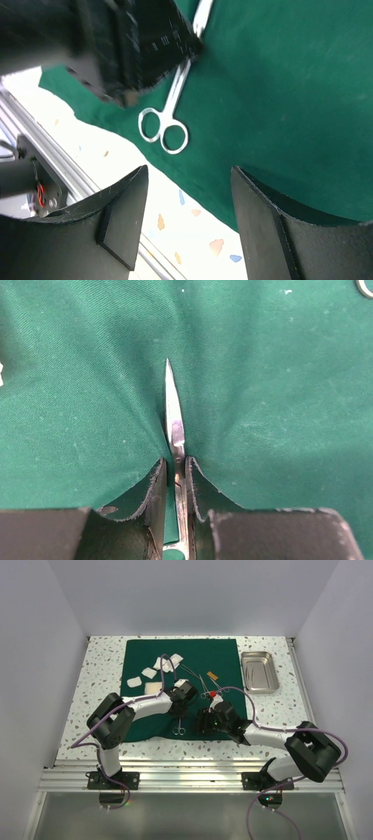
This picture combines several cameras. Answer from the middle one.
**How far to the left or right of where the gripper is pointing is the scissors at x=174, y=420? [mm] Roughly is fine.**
left 1 mm

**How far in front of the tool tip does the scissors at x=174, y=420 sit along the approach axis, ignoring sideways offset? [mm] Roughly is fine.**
7 mm

